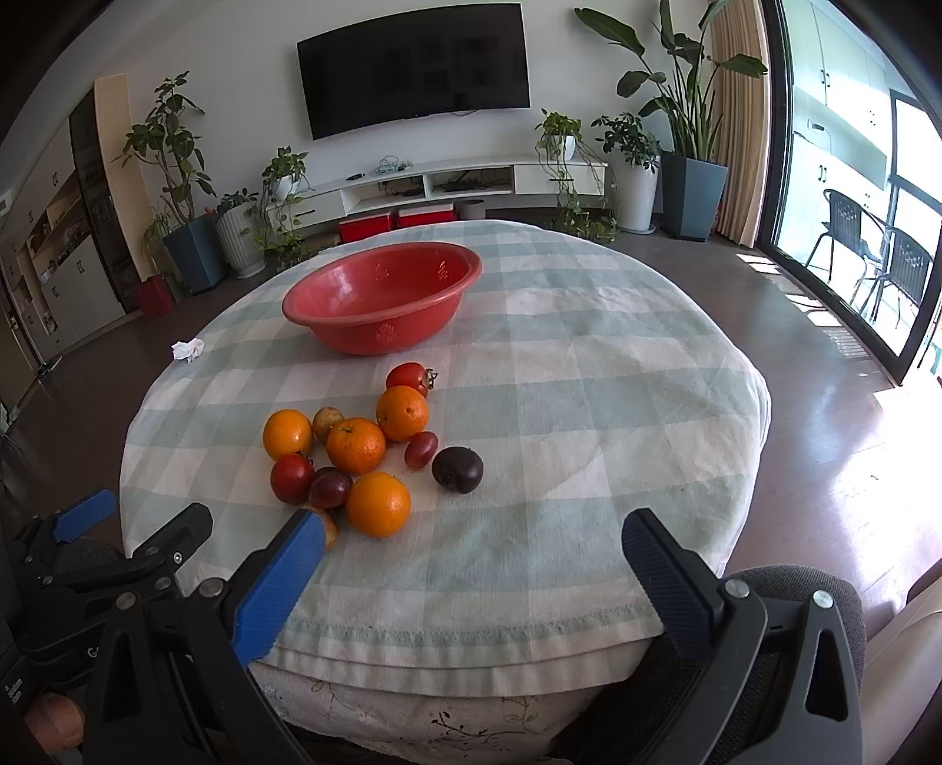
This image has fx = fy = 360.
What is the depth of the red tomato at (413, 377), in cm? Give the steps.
True size ≈ 3.3 cm
Edges: (390, 373), (433, 382)
Apparent size = √((433 − 390)² + (382 − 373)²) = 44 px
Depth = focal length × true size / apparent size = 360 × 3.3 / 44 = 27.0 cm
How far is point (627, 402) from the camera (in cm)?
25.3
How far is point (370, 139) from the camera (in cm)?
170.4
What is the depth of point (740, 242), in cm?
172.4
